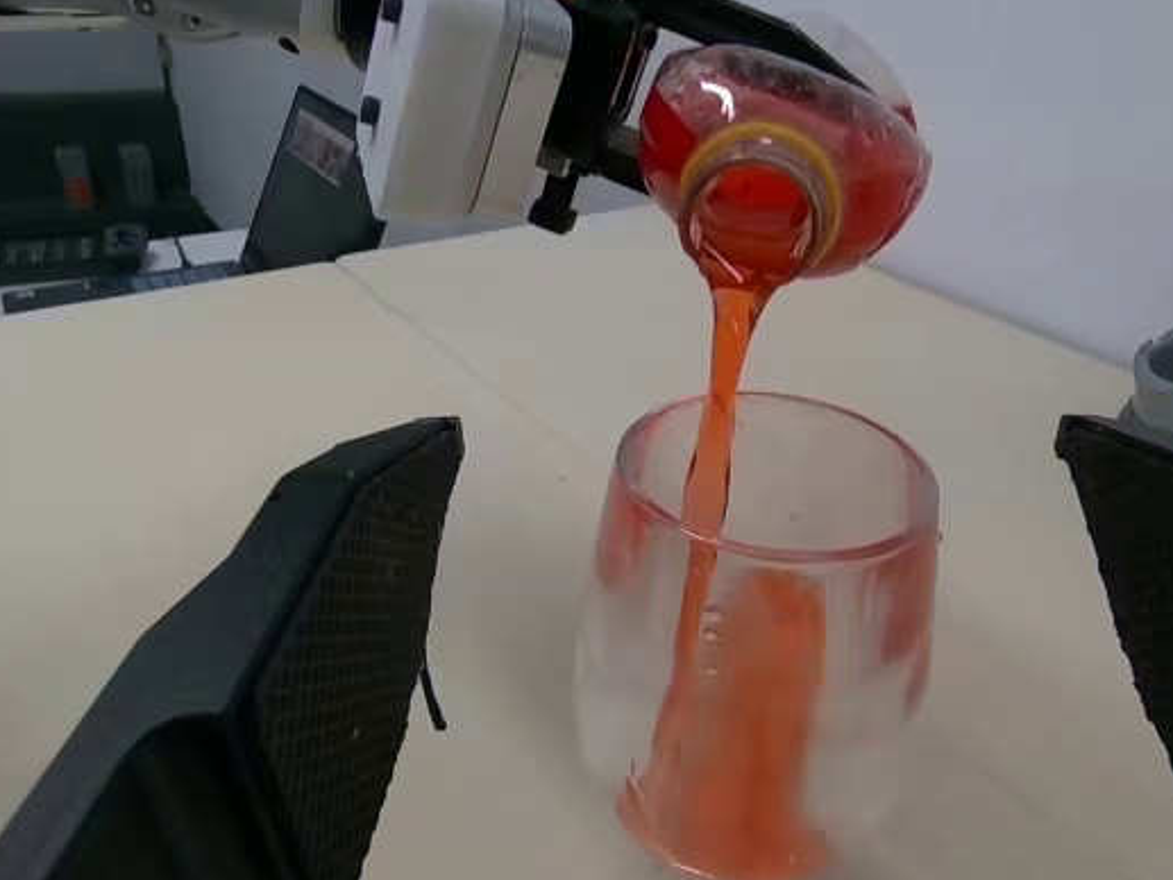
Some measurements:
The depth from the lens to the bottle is 17.5cm.
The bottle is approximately 6.0cm in width.
